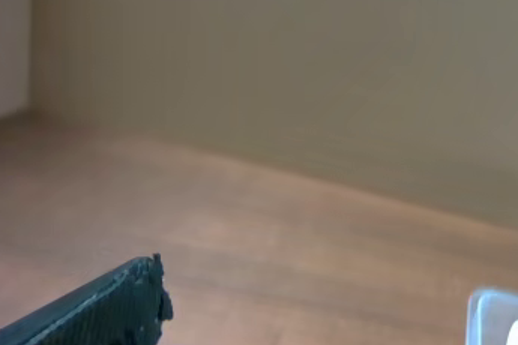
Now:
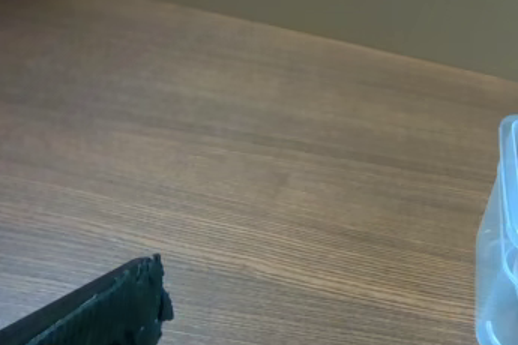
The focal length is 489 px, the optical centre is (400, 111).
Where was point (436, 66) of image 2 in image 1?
[425, 212]
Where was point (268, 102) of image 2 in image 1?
[267, 254]
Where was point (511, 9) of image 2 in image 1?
[494, 163]
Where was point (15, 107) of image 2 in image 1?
[38, 260]
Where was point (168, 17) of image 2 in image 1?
[182, 161]
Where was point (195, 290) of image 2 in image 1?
out of view
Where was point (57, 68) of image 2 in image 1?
[78, 218]
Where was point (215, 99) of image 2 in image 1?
[219, 251]
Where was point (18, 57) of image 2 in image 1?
[45, 207]
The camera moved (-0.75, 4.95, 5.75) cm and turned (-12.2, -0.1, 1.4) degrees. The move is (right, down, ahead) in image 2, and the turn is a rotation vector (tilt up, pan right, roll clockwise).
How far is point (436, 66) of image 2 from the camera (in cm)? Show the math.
Match in image 1: (425, 212)
Lens distortion: small
With the camera's turn undone = (425, 212) rotated by (12.2, 0.1, -1.4) degrees = (426, 106)
Parallax in y = 106 - 66 = 40 px
Pixels from centre = 106 - 111 = -5 px
Depth = (focal length * move down - pixels from centre * move ahead) / parallax = (489 * 4.95 - (-5) * 5.75) / 40 = (2420.55 - (-28.75)) / 40 = 2449.3 / 40 = 61.2 cm
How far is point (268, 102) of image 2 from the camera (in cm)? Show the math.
Match in image 1: (267, 254)
Lens distortion: small
With the camera's turn undone = (267, 254) rotated by (12.2, 0.1, -1.4) degrees = (275, 149)
Parallax in y = 149 - 102 = 47 px
Pixels from centre = 149 - 111 = 38 px
Depth = (focal length * move down - pixels from centre * move ahead) / parallax = (489 * 4.95 - 38 * 5.75) / 47 = (2420.55 - 218.5) / 47 = 2202.05 / 47 = 46.9 cm
